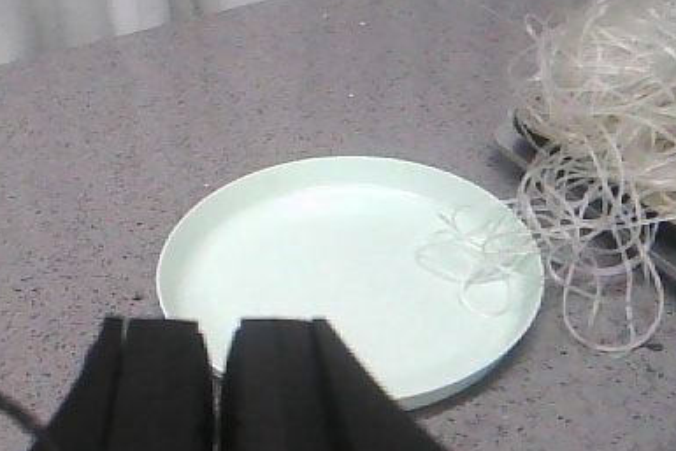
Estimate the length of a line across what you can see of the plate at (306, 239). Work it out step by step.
Physical size ≈ 18.3 cm
Edges: (167, 241), (537, 306)
Size in the image = √((537 − 167)² + (306 − 241)²) = 376 px
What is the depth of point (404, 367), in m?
0.381
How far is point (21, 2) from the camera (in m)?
0.716
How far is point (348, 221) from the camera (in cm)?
47.4
